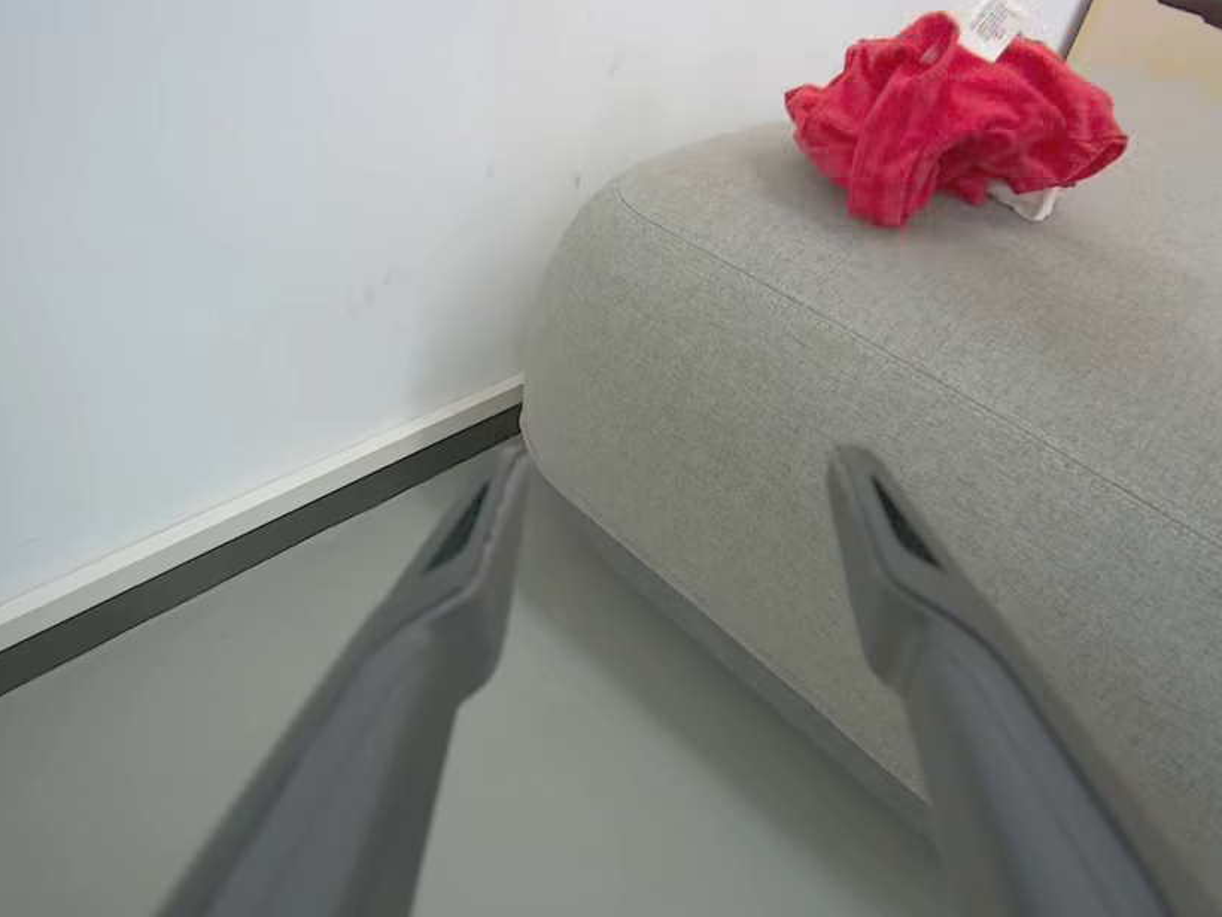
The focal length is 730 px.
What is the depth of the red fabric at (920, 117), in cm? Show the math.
Real size ≈ 15.0 cm
Edge pixels: (800, 146), (1084, 79)
Size in pixels = sqrt((1084 - 800)^2 + (146 - 79)^2) = 292 px
Distance from the camera = focal length * real size / size in pixels = 730 * 15.0 / 292 = 37.5 cm
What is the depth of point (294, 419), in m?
0.54
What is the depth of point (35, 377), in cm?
39.1
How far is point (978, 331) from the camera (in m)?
0.37
